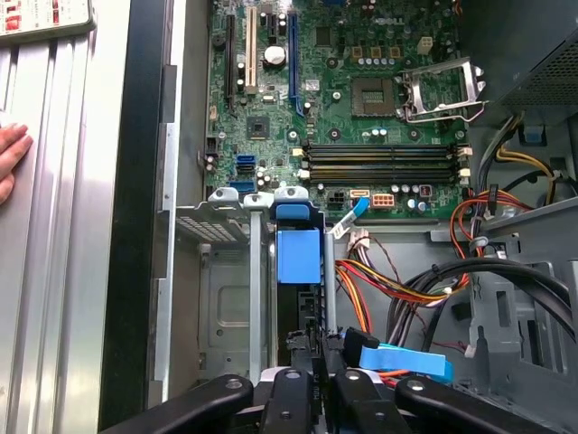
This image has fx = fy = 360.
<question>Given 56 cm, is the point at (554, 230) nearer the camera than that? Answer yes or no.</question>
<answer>Yes</answer>
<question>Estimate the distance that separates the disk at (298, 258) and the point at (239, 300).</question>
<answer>Approx. 16.6 cm</answer>
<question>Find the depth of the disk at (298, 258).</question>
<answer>Approx. 17.8 cm</answer>
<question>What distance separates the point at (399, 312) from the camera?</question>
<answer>Approx. 27.0 cm</answer>
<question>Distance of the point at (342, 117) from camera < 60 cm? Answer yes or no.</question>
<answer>Yes</answer>
